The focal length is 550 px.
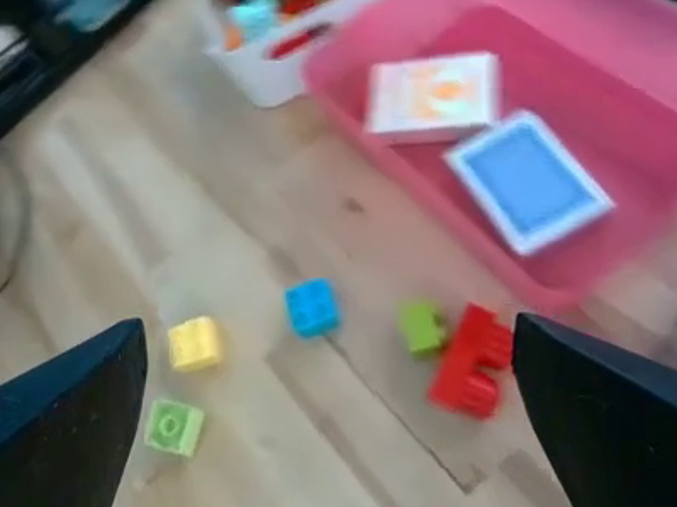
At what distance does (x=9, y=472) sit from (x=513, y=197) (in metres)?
0.358

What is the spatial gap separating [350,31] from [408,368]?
9.95 inches

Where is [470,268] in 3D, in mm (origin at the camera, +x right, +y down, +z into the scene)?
(89, 10, 388)

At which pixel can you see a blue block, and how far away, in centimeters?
[311, 307], 38.4 centimeters

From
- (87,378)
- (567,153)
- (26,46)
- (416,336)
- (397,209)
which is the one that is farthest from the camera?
(26,46)

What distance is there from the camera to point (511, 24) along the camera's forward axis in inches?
18.11

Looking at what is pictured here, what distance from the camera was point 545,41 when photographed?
44.5 cm

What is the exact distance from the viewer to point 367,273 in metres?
0.406

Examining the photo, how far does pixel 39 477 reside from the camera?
6.5cm

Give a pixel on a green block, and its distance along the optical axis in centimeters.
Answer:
(172, 428), 37.9 centimeters

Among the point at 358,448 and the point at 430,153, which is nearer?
the point at 358,448

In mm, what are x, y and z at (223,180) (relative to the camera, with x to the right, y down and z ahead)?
(-101, -63, 474)

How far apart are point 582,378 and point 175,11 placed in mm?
609

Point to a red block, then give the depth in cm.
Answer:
(472,365), 33.2 cm

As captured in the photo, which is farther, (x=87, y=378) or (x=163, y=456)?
(x=163, y=456)

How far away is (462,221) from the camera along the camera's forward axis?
1.122 ft

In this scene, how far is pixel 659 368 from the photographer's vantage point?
0.085 m

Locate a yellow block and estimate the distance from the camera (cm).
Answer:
(194, 343), 39.7 cm

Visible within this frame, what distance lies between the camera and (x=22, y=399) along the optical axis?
0.069m

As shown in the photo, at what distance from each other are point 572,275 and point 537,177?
0.224 feet

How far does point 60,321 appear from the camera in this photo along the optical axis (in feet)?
1.505
